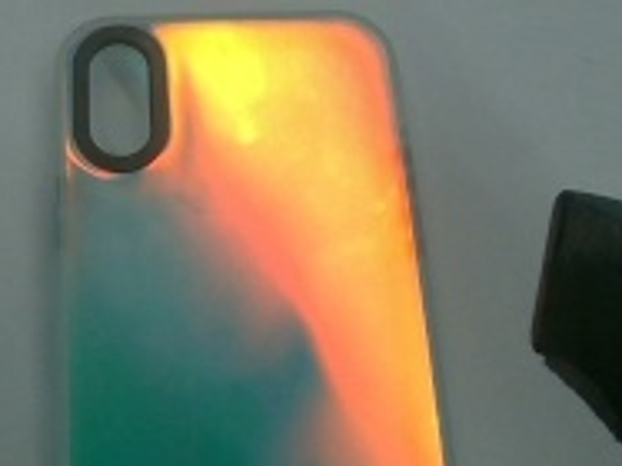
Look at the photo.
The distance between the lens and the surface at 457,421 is 16.6 cm.
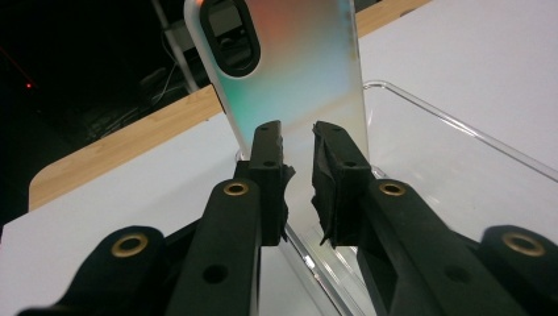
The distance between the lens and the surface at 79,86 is 142.0 cm.
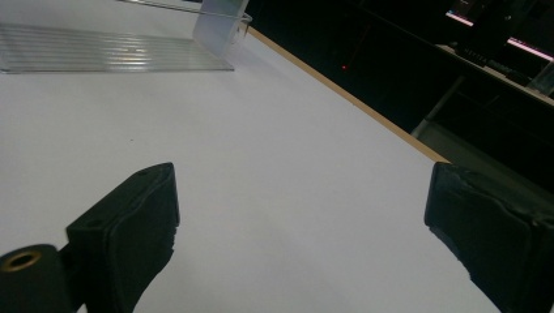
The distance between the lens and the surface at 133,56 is 32.8 cm.
